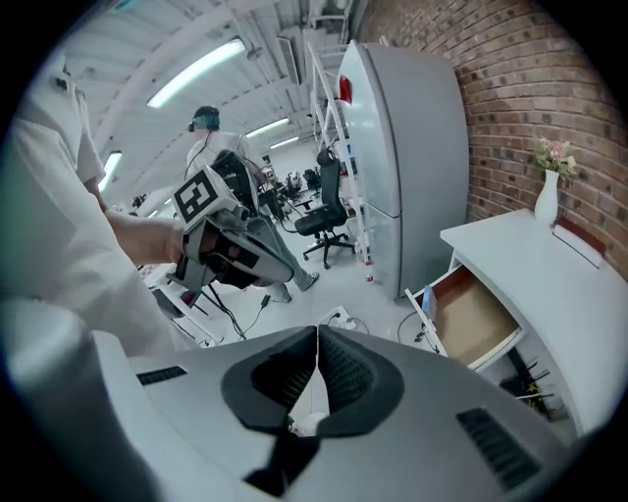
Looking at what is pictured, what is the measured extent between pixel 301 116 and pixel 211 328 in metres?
5.73

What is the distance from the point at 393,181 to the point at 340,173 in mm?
923

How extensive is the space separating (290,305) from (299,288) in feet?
0.68

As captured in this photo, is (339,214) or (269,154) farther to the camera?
(269,154)

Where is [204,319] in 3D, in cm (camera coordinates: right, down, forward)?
(-142.7, 88.1, 155.2)

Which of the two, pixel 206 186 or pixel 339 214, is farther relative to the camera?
pixel 339 214

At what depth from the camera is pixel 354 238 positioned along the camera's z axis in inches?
81.27

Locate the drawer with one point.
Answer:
(479, 316)

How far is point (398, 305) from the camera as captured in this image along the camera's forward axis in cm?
104.3

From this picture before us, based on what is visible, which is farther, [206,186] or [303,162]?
[303,162]

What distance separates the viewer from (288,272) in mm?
195

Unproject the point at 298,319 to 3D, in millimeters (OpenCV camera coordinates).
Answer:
(-148, 608, 1246)

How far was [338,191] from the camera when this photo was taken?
1.53m

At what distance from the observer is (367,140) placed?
698 millimetres

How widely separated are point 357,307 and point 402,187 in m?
0.95

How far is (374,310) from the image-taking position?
1.09 metres

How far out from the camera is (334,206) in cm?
161.0

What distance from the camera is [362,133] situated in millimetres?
718
